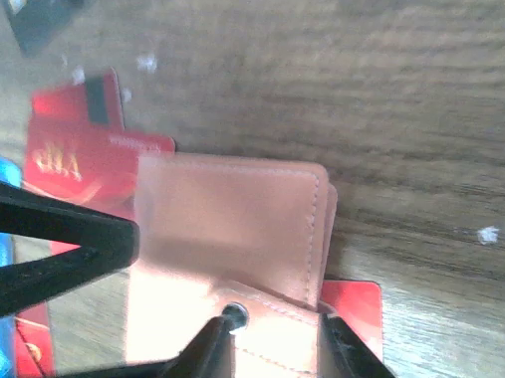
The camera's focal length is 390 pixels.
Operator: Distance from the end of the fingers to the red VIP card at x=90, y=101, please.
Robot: 137 mm.
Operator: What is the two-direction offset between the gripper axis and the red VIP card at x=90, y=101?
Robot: 83 mm left; 39 mm up.
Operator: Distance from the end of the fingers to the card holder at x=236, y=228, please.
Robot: 43 mm.
